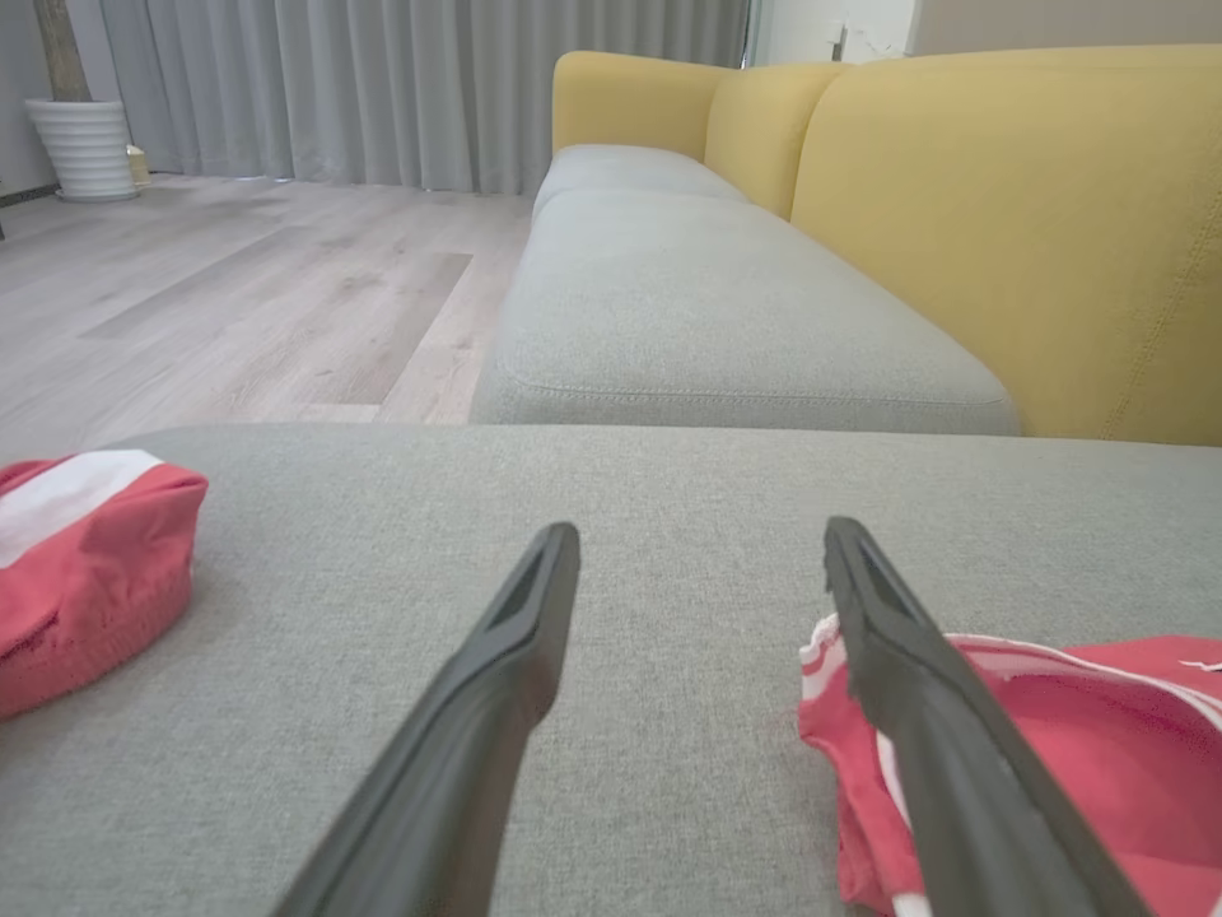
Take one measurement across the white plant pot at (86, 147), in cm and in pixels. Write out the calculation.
Physical span: about 28.5 cm
Opposite edges: (49, 153), (128, 141)
Span in the image = sqrt((128 - 49)^2 + (153 - 141)^2) = 80 px
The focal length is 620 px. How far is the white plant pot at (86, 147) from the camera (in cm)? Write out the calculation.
Distance from the camera = focal length * physical span / span in the image = 620 * 28.5 / 80 = 220.9 cm
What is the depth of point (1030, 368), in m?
0.702
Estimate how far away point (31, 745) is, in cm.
18.5
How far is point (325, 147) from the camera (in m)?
3.112
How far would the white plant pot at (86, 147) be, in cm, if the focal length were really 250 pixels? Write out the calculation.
Distance from the camera = focal length * physical span / span in the image = 250 * 28.5 / 80 = 89.1 cm
